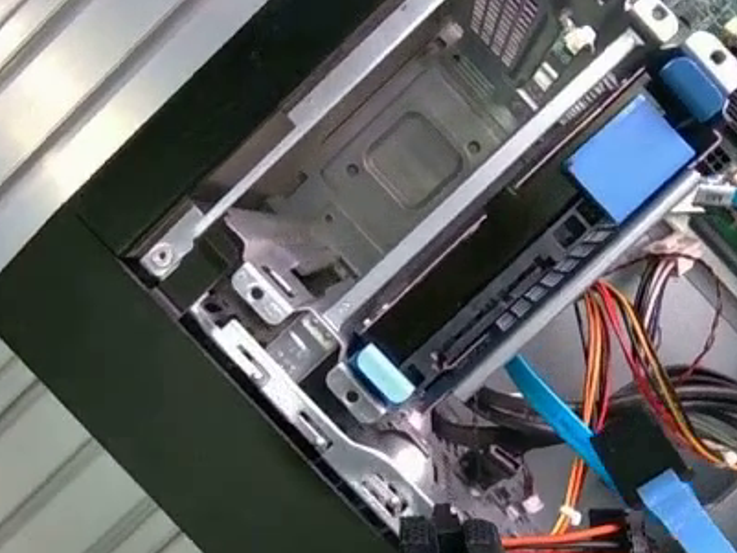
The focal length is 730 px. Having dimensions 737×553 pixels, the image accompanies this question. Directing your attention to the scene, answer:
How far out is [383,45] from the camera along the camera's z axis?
0.569 feet

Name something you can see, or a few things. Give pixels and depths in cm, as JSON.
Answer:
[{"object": "disk", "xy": [517, 302], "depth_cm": 19.5}]

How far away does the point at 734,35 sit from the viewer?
11.46 inches

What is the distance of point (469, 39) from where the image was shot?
32.3 centimetres

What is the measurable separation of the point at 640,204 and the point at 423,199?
160mm

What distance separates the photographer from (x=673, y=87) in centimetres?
17.5

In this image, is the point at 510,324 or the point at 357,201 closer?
the point at 510,324

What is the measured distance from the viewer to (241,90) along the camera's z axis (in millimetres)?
170

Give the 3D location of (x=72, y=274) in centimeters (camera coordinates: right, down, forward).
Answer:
(-7.1, 0.0, 17.7)

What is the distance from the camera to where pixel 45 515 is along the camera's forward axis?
1.206 feet

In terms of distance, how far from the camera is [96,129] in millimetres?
353

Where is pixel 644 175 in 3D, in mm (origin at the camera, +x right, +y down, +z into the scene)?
(70, -26, 180)

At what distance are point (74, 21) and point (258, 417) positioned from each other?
0.853 ft

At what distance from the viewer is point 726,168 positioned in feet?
0.997

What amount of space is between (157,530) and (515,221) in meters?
0.267

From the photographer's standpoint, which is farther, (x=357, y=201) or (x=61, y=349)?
(x=357, y=201)

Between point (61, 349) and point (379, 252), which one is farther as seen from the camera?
point (379, 252)

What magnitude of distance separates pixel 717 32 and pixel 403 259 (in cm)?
21.3
